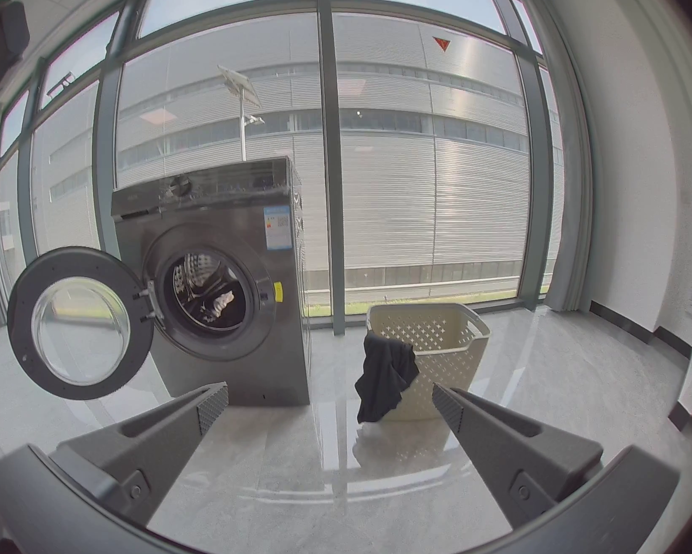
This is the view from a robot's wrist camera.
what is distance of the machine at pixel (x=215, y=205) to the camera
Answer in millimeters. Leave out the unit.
487
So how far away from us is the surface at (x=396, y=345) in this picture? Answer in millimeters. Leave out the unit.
557
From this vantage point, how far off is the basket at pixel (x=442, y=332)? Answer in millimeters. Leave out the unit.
822
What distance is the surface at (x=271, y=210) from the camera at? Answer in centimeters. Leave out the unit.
51.6
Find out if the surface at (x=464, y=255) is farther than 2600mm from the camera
No
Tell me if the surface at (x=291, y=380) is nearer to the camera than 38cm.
No
